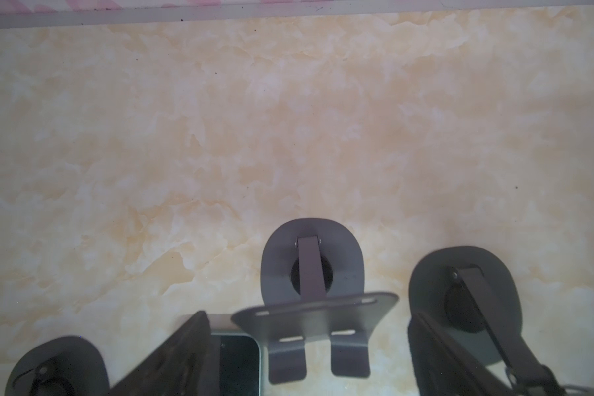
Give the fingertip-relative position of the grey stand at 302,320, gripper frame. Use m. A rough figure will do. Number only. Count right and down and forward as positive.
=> [+0.00, -0.01, +0.00]
